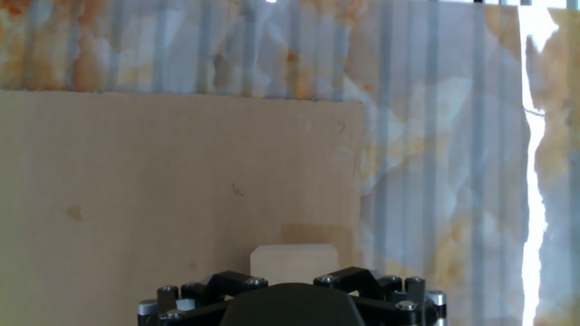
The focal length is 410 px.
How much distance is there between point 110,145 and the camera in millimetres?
355

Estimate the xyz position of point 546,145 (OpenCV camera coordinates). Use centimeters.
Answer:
(21.6, -2.0, 35.1)

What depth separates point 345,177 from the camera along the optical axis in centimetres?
34.7

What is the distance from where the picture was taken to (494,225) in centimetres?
34.6

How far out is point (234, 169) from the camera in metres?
0.350

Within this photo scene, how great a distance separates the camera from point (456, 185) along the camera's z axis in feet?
1.149

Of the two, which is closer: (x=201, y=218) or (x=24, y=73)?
(x=201, y=218)

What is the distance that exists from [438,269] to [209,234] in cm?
19.4

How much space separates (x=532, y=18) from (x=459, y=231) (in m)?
0.198

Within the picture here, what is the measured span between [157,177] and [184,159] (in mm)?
28

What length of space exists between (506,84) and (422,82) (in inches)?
2.81

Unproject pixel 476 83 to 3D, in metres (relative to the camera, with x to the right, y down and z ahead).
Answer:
(0.159, -0.074, 0.357)

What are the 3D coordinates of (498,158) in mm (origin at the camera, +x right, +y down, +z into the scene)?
(175, -9, 351)

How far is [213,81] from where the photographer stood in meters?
0.364

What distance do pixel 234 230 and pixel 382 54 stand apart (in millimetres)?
201

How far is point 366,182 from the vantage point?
351 mm

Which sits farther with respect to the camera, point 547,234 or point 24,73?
point 24,73

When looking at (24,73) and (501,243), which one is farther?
(24,73)

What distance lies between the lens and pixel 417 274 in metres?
0.344

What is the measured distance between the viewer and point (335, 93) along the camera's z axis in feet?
1.180

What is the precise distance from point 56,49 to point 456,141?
365 millimetres
